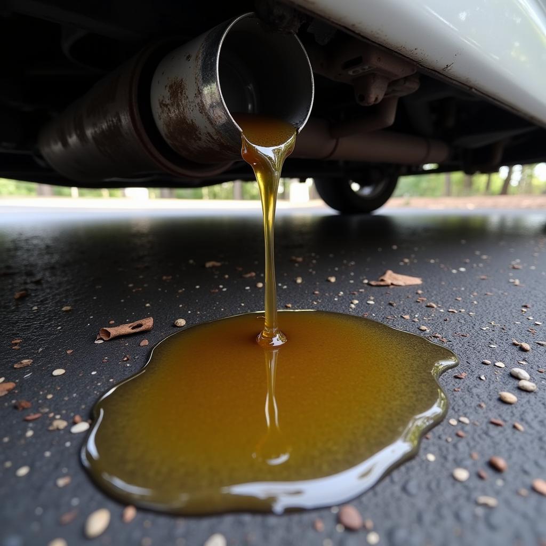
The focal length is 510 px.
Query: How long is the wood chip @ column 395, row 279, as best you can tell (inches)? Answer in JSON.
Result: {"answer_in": 2}
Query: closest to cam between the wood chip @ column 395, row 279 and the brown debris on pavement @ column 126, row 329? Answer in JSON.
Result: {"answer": "brown debris on pavement"}
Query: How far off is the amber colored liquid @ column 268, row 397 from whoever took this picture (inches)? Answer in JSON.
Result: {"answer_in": 12}
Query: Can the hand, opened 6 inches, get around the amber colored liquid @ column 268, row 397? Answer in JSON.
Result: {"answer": false}
